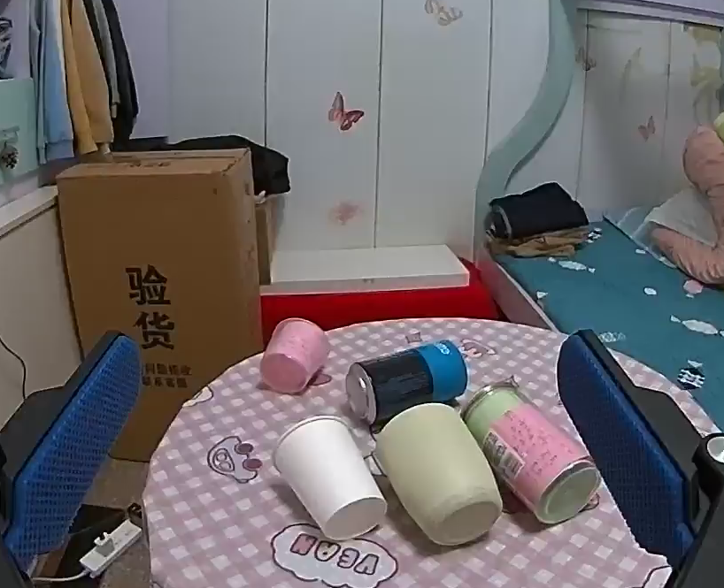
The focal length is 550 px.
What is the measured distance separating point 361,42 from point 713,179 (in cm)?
129.2

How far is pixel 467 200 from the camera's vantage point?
1.991 meters

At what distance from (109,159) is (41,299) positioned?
0.447 metres

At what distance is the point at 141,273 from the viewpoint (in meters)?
1.220

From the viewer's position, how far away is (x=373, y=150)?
6.174 ft

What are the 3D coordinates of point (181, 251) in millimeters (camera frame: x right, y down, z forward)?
(-416, -89, 1206)

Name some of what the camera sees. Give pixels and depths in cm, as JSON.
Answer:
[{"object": "tall cardboard box", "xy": [161, 286], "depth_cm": 123.9}, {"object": "white paper cup", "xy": [329, 477], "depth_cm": 40.9}, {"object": "dark blue can", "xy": [407, 381], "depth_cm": 53.6}, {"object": "pale green cup", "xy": [441, 485], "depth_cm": 38.6}, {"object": "power strip", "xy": [99, 552], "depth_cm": 108.8}, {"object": "pink cup", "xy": [294, 355], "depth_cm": 59.1}]

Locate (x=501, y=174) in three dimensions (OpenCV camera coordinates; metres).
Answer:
(0.519, -0.431, 1.936)

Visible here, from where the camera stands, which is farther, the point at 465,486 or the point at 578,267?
the point at 578,267

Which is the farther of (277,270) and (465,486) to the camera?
(277,270)

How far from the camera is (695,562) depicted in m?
0.054

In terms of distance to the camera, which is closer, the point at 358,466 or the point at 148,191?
the point at 358,466

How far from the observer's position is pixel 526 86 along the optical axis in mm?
1839

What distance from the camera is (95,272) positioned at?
121.2 centimetres

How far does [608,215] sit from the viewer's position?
203.7cm

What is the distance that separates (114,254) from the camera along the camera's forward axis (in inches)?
47.07

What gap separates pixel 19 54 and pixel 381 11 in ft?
3.919

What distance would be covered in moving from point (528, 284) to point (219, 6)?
4.503ft
